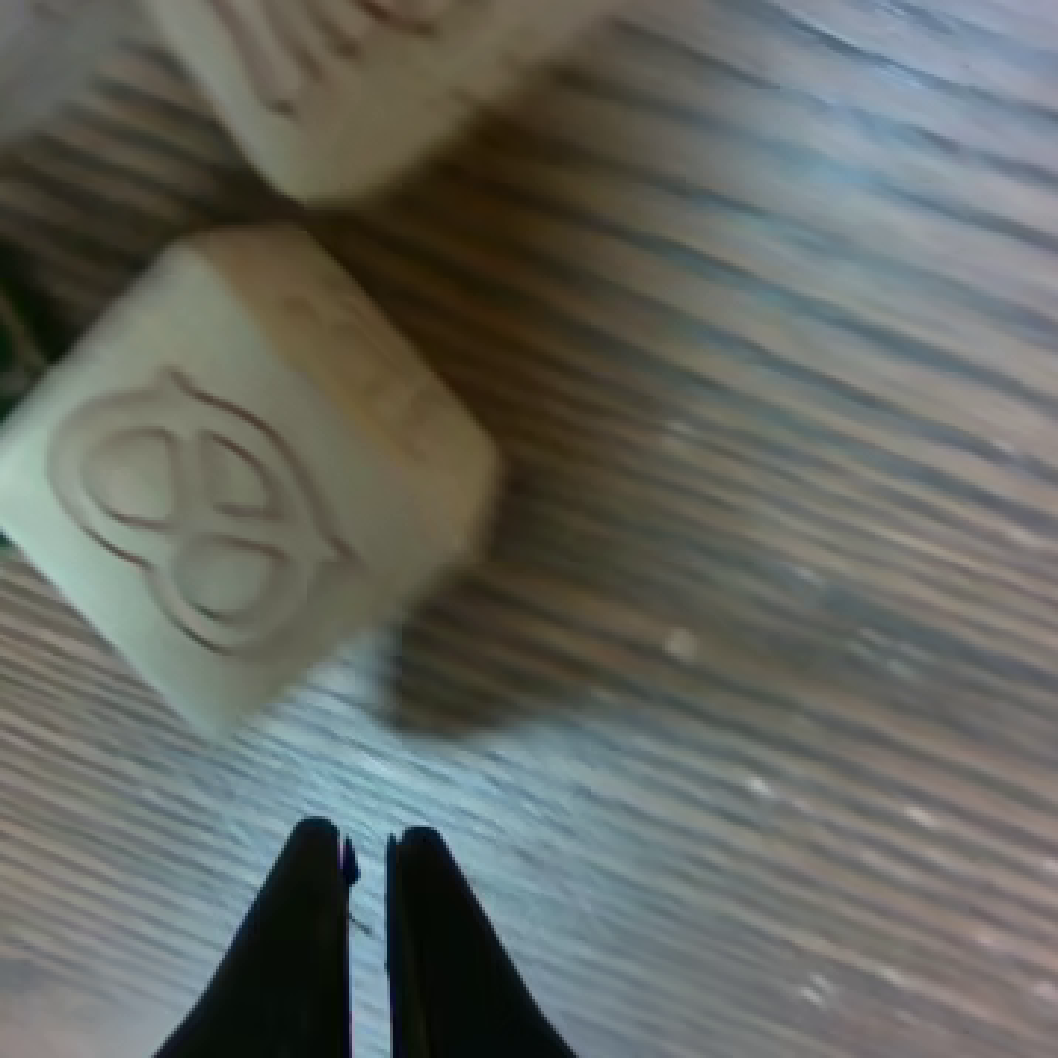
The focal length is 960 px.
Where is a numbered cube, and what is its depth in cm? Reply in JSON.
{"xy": [234, 477], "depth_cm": 7.1}
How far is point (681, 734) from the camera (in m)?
0.105
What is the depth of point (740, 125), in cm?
8.5
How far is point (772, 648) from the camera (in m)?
0.100
